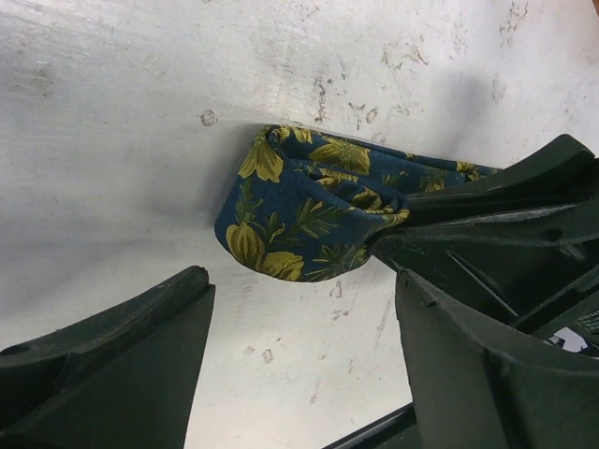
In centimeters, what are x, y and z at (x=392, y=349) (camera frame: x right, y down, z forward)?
(7.9, 10.6, 34.0)

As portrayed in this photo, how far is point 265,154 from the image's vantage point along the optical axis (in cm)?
17.1

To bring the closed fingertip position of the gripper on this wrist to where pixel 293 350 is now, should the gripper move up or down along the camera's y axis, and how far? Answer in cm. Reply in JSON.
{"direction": "down", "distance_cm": 6.1}

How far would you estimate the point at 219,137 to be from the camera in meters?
0.176

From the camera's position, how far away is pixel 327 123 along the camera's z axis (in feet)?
0.691

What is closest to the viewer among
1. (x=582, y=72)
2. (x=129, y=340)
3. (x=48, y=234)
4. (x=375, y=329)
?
(x=129, y=340)

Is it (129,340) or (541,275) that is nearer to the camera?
(129,340)

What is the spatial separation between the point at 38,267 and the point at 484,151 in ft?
1.014

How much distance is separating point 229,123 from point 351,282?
0.465 feet

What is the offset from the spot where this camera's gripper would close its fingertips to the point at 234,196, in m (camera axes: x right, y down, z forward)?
(-0.028, -0.030, 0.025)

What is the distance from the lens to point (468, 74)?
0.899ft

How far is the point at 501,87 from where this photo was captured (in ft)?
1.006

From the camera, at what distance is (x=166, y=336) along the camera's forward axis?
10.5cm

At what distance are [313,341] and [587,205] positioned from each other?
6.84 inches

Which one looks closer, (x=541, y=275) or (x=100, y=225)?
(x=100, y=225)

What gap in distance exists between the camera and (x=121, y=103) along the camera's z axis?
148 millimetres

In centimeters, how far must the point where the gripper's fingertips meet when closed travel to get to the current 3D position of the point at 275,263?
2.1

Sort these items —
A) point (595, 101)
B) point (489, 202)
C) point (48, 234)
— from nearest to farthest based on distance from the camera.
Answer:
point (48, 234) < point (489, 202) < point (595, 101)

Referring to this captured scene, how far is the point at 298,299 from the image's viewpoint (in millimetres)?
244

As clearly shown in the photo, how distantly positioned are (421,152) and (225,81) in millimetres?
153

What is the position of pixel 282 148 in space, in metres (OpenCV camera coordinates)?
(-0.008, -0.034, 0.182)

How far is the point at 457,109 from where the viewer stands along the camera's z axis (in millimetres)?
280

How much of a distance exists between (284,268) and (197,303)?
45mm

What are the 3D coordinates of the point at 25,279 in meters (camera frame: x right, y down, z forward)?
(-0.098, 0.020, 0.148)

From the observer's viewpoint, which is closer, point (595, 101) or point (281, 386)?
point (281, 386)

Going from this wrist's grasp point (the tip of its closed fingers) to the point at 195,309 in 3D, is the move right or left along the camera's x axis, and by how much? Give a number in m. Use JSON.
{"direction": "left", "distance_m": 0.033}

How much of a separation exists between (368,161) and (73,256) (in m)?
0.142
